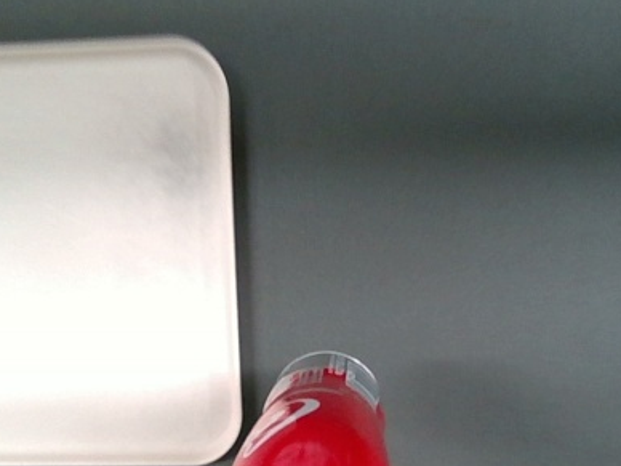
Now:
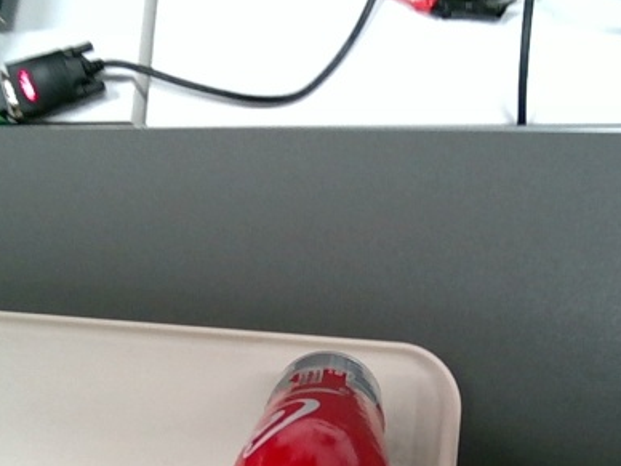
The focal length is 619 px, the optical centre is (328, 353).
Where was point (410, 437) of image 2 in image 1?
[193, 133]
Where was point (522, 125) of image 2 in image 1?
out of view
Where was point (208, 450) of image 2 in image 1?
[22, 168]
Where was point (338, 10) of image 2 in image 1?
out of view
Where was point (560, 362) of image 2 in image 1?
[311, 52]
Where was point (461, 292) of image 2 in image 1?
out of view
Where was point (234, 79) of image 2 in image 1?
out of view
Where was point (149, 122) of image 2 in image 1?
out of view
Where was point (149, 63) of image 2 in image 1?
out of view
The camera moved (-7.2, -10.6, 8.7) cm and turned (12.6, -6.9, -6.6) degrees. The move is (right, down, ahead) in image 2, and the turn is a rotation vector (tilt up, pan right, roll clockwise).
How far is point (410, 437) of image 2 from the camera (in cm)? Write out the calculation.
In image 1: (193, 133)
Lens distortion: small
Corrected for the turn = (193, 133) rotated by (-12.6, 6.9, 6.6) degrees = (291, 271)
Shift in y = 271 − 437 = -166 px
Pixels from centre = 271 − 353 = -82 px
Depth = (focal length × move down − pixels from centre × move ahead) / shift = (619 × (-10.6) − (-82) × 8.7) / (-166) = (-6561.4 − (-713.4)) / (-166) = -5848 / (-166) = 35.2 cm
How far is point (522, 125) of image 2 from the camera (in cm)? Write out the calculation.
In image 1: out of view, so can't triangulate
Depth ≈ 37.1 cm
